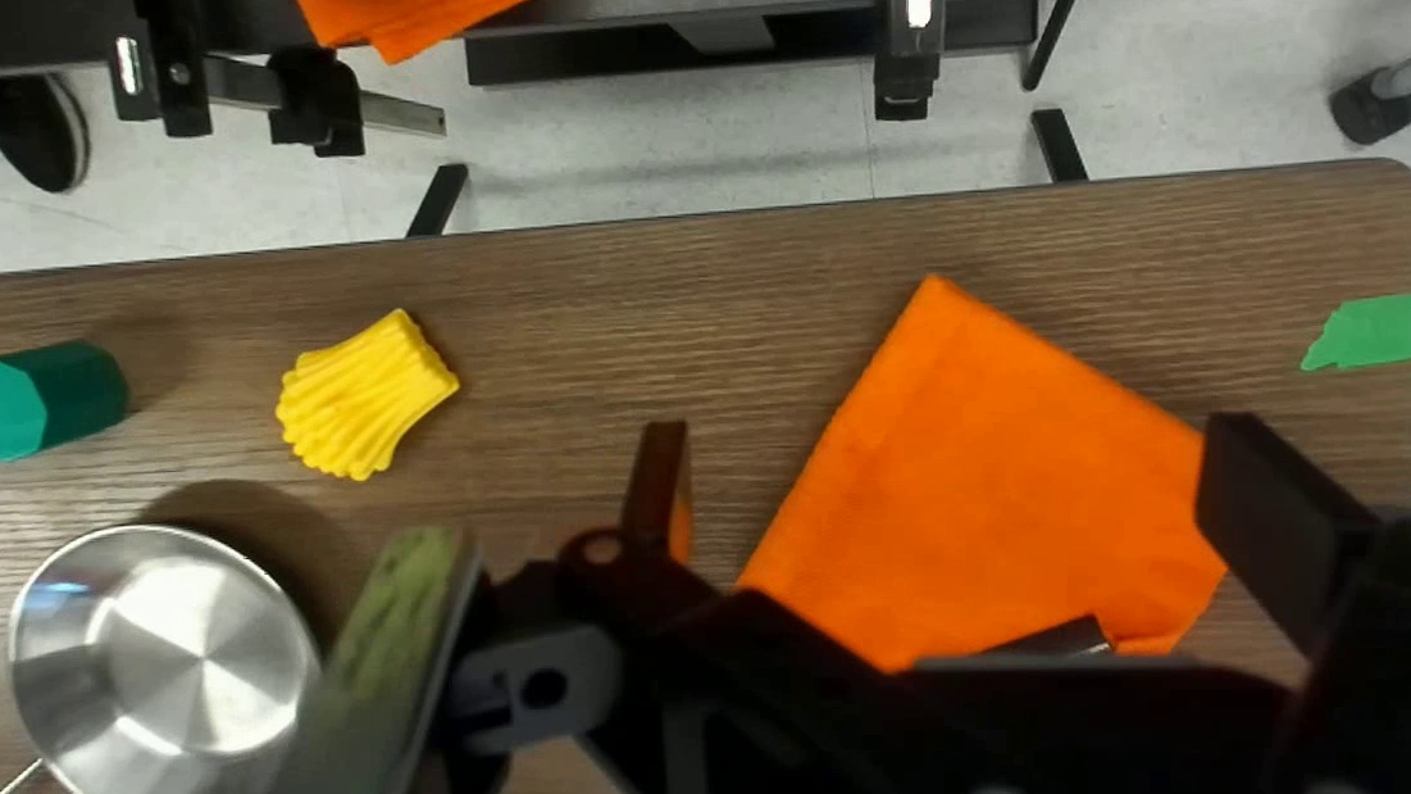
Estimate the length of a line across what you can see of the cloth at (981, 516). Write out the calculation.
Actual size: about 15.1 cm
Endpoints: (828, 424), (1182, 637)
Size in the image = sqrt((1182 - 828)^2 + (637 - 424)^2) = 413 px
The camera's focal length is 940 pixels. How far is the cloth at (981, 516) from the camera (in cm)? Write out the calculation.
Distance = focal length * actual size / size in the image = 940 * 15.1 / 413 = 34.4 cm
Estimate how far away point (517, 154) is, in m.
1.072
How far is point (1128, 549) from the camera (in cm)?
34.4
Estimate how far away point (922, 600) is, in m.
0.363
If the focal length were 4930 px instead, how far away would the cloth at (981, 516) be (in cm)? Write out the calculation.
Distance = focal length * actual size / size in the image = 4930 * 15.1 / 413 = 180.2 cm
